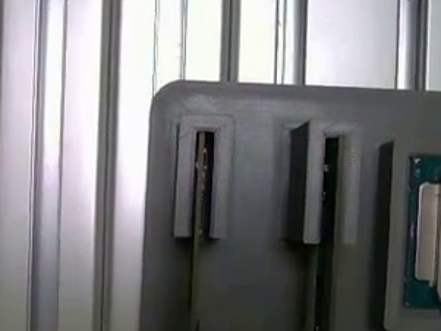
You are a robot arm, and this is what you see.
<question>I want the one farther from the camera, the point at (428, 273) or the point at (425, 1). Tell me briefly.</question>
<answer>The point at (425, 1) is more distant.</answer>
<question>Of the point at (214, 151) and the point at (409, 112), which sits deeper in the scene? Tell me briefly.</question>
<answer>The point at (409, 112) is the farther one.</answer>
<question>What is the distance between the camera and the grey holder plate at (255, 157)? Tell me briefly.</question>
<answer>About 18.9 cm.</answer>
<question>Check whether the distance from the camera to the ram at (195, 287) exceeds 7.9 cm.</question>
<answer>yes</answer>
